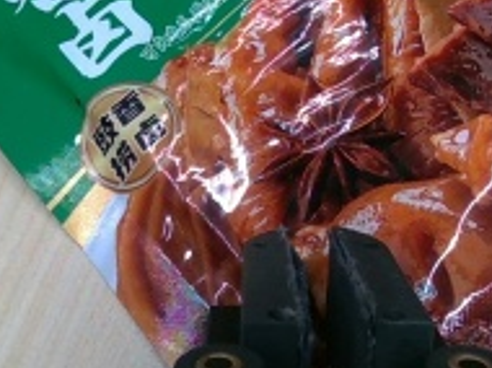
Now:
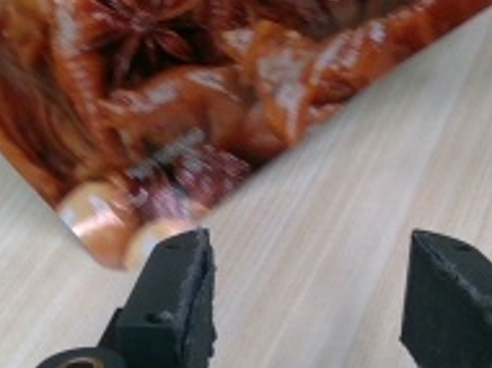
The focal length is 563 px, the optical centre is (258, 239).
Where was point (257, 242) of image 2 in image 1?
out of view
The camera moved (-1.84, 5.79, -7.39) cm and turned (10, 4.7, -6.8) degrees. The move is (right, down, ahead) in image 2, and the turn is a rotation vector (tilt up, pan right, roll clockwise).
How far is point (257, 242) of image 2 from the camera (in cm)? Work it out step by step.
Same point in image 1: out of view, so can't triangulate
Depth ~ 17.3 cm
